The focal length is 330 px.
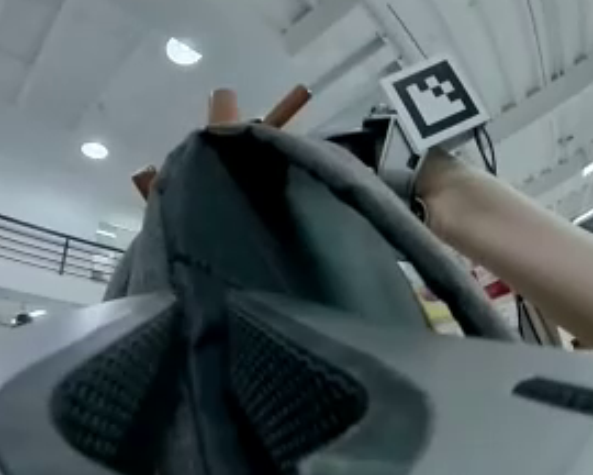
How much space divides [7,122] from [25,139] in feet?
1.624

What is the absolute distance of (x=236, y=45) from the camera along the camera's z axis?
1.329 m

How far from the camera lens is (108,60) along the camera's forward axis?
344.4cm

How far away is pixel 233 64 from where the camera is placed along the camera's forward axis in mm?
1430

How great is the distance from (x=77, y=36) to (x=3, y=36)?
3.987 feet

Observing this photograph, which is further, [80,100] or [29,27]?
[80,100]

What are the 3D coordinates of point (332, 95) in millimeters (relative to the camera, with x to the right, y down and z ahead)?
(76, -255, 583)

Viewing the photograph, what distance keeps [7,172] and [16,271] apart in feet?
6.351

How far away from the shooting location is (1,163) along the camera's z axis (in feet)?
14.995

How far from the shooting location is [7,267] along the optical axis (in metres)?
4.501

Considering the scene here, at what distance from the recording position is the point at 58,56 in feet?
10.452

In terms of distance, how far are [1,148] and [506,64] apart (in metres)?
7.589

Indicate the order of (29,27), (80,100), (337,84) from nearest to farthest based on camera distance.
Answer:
(337,84), (29,27), (80,100)

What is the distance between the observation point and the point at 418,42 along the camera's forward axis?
71.07 inches

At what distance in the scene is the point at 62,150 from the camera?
4.970 m

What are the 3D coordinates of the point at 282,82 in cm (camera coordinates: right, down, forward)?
(-4.8, -80.7, 162.9)

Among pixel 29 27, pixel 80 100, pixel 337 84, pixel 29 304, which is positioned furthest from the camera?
pixel 29 304

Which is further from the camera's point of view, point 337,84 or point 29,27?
point 29,27

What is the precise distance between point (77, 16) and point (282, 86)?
323.1 cm

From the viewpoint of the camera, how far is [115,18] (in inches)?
114.37

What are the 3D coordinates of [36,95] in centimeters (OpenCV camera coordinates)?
(-395.4, -201.1, 370.6)

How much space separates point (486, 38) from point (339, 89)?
6.614ft

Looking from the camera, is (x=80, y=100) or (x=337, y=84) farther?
(x=80, y=100)
